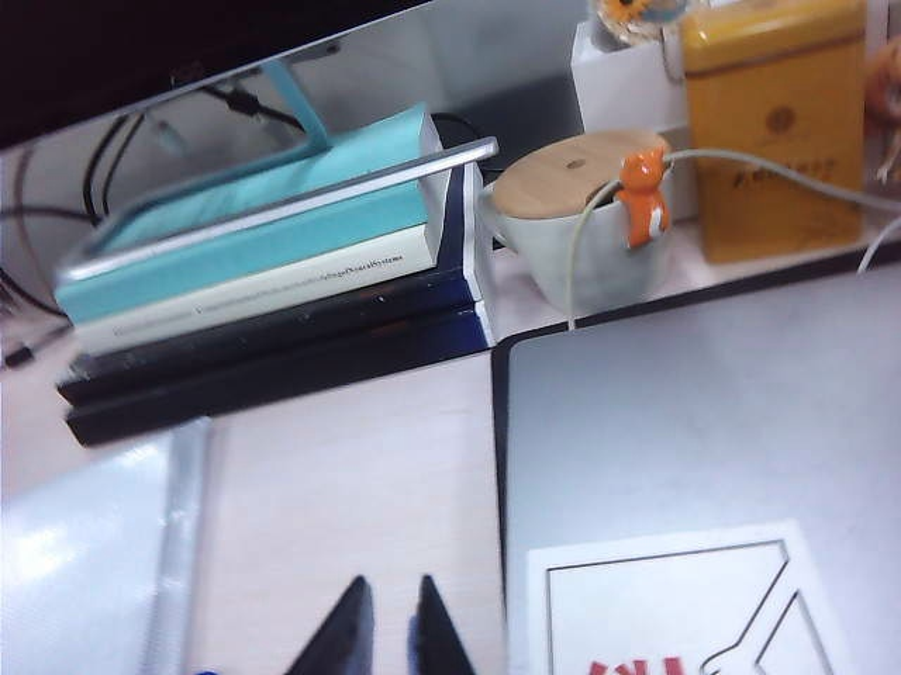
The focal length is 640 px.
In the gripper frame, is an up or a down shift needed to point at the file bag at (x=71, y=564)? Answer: down
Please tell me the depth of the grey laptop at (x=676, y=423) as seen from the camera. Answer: 270 millimeters
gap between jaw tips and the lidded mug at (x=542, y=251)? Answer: 283 millimeters
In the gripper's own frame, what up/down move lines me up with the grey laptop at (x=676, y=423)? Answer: down by 91 millimeters
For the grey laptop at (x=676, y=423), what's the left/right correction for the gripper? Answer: right by 97 millimeters
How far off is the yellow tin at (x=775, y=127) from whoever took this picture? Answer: 335 millimeters
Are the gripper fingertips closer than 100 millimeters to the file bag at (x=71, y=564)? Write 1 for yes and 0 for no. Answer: 0
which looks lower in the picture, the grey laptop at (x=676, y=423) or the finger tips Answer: the finger tips
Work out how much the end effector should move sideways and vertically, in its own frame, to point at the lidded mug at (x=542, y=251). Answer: right by 51 millimeters / down by 66 millimeters
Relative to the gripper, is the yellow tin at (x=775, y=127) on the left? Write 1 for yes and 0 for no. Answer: 0
